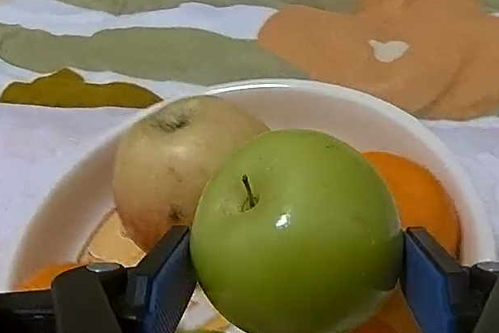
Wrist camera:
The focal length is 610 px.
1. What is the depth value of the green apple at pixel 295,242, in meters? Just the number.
0.118
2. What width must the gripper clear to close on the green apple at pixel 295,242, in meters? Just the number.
0.046
